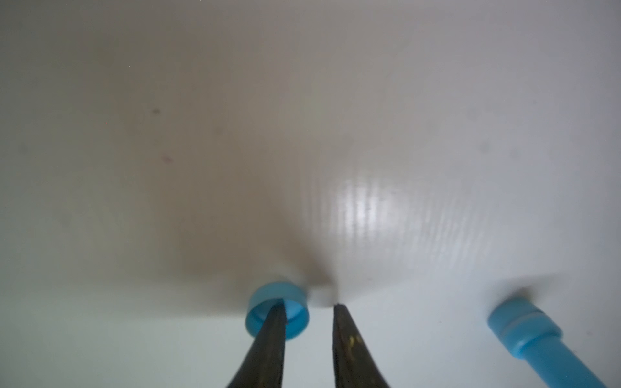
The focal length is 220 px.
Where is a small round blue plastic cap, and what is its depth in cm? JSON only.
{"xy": [518, 322], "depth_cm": 11.2}
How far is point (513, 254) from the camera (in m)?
0.099
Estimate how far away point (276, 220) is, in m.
0.078
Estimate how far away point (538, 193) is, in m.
0.083
